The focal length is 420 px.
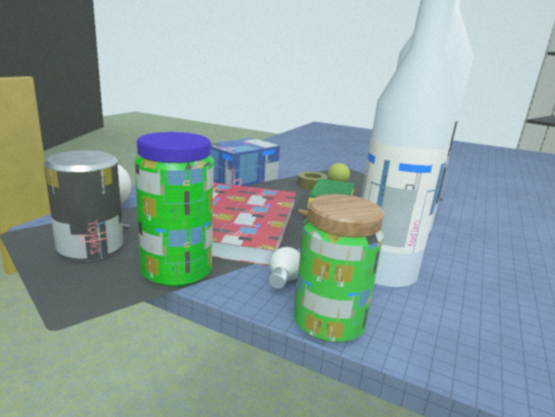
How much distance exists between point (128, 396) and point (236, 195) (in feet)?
3.28

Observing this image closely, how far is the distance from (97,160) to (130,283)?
134mm

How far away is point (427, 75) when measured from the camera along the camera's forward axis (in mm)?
389

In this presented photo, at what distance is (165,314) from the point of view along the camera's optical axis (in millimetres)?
1703

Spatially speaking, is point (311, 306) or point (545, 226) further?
point (545, 226)

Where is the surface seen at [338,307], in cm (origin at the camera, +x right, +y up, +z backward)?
(4.9, -8.0, -33.8)

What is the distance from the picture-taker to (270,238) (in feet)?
1.62

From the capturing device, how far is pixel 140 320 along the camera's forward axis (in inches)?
64.90

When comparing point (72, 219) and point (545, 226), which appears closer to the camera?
point (72, 219)

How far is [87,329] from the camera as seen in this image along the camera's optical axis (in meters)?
1.56

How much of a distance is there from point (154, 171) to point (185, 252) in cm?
8.5

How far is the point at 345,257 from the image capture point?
0.32 meters

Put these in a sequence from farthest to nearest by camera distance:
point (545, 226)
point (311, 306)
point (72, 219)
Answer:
point (545, 226) > point (72, 219) > point (311, 306)

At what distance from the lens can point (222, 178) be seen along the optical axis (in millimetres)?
720

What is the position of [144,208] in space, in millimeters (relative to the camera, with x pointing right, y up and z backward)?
(-126, 0, -386)

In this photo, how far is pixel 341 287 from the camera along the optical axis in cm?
33.1

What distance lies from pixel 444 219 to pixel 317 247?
0.40 m
